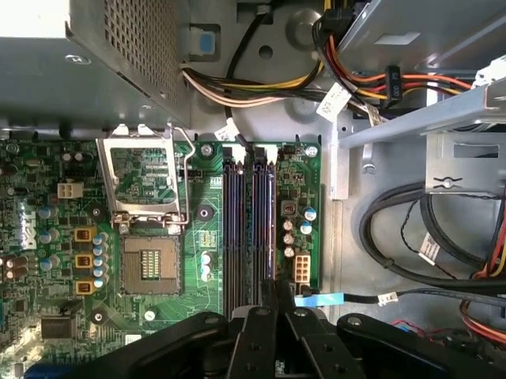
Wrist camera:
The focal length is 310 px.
[request] More than 20 millimetres wide: is that true of the square metal processor socket? True or false?
[reply] true
[request] How much distance separates the camera from the square metal processor socket? Don't use digits.
[reply] two hundred seventeen millimetres
[request] Between the square metal processor socket at (146, 264) and the glossy green motherboard at (205, 214), how far is it? Don't use digits.
[reply] fifty-five millimetres
